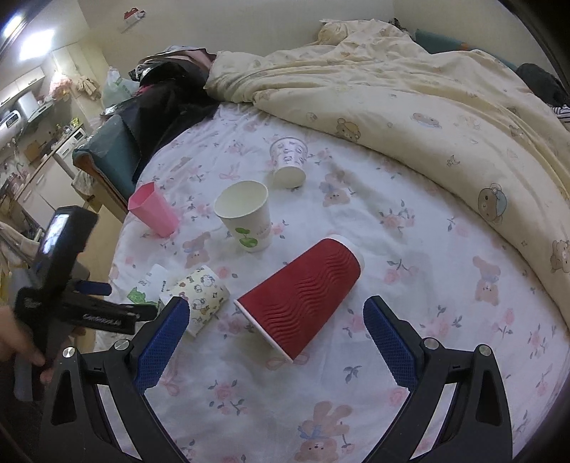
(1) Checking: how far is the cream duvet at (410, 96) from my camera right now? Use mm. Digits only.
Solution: 330
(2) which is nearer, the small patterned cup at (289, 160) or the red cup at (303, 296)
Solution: red cup
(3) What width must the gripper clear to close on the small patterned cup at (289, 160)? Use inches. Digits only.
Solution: 2.1
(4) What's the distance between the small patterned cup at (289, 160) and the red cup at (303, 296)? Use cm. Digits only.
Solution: 22.6
